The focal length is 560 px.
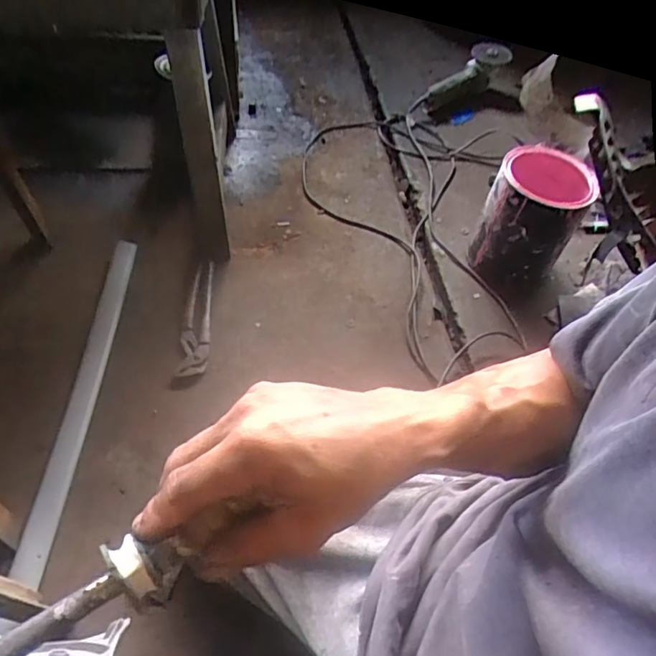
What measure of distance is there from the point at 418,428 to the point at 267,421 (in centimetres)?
8.0

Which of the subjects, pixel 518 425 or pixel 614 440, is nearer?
pixel 614 440

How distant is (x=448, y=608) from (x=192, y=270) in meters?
0.717

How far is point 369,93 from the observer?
146.5 centimetres

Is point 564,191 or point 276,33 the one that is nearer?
point 564,191

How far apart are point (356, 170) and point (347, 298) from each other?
1.204ft

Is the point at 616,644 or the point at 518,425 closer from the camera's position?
the point at 616,644

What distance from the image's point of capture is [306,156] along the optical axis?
4.019ft

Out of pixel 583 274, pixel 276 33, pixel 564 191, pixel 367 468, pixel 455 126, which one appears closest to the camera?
pixel 367 468

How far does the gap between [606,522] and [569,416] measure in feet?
0.333

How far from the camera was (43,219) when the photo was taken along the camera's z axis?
3.166 ft

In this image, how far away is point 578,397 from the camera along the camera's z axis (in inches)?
14.84

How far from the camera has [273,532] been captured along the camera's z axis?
0.856 ft

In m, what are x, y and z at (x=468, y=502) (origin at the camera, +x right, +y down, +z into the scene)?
(0.118, 0.147, 0.469)

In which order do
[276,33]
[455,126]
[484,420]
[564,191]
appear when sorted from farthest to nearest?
1. [276,33]
2. [455,126]
3. [564,191]
4. [484,420]

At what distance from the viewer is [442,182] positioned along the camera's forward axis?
46.87 inches

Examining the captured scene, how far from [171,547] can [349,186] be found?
1.001m

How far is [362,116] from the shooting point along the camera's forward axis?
1394 mm

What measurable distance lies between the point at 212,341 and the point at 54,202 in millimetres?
368

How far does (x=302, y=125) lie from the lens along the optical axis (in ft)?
4.305

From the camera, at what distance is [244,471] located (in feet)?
0.800

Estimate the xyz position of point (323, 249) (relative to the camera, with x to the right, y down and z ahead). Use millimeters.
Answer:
(-9, -148, 1048)

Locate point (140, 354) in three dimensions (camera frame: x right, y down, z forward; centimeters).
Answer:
(-27.9, 3.9, 82.9)
